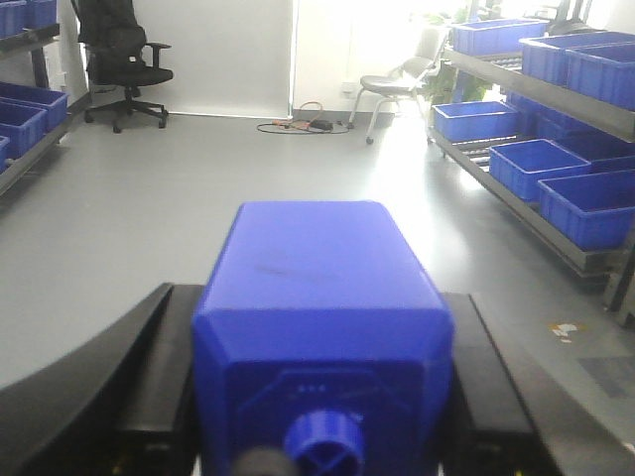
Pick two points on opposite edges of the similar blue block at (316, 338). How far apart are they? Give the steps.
Real size: about 4.1 cm
Edges: (193, 338), (451, 338)
Size in pixels = 451 - 193 = 258 px
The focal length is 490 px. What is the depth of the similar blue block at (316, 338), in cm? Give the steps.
Depth = focal length * real size / size in pixels = 490 * 4.1 / 258 = 7.8 cm
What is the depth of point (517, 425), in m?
0.070
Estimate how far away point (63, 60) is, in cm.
335.8
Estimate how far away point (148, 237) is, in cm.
214.2
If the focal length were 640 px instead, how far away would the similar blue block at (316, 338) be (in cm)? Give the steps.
Depth = focal length * real size / size in pixels = 640 * 4.1 / 258 = 10.2 cm
